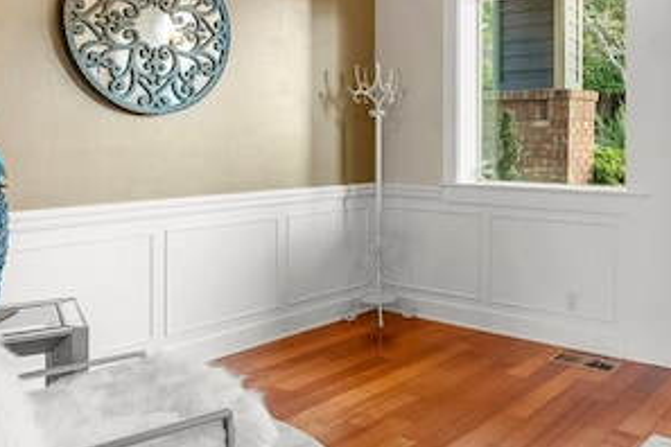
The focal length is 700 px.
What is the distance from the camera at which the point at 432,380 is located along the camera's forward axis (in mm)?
3723

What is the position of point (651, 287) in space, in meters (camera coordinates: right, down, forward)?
(1.76, 0.37, 3.72)

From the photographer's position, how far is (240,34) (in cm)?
417

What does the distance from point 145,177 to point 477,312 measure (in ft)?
7.24

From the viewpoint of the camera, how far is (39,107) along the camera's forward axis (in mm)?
3485

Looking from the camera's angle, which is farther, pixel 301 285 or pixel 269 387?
pixel 301 285

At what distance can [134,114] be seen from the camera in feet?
12.4

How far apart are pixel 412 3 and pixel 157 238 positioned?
7.59 feet

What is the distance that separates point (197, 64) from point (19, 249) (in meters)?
1.26

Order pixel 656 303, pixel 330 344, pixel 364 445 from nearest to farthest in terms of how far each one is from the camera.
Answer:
pixel 364 445 → pixel 656 303 → pixel 330 344

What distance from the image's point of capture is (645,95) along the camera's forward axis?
143 inches

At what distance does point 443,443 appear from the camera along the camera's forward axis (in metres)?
3.01

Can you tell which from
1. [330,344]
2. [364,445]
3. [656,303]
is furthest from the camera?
[330,344]

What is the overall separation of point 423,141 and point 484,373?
5.67ft

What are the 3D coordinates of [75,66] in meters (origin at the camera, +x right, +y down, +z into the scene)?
(-1.22, -0.77, 3.55)

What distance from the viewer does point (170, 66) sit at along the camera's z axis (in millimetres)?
3834

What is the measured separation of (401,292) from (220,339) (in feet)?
4.54

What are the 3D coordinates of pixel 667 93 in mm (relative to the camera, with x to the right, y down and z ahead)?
(1821, -704, 3538)

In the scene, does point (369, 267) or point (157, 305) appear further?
point (369, 267)

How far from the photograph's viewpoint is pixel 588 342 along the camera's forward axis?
4.03 m

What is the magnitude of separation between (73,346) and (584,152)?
115 inches

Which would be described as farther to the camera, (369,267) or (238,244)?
(369,267)

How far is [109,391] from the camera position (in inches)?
99.9
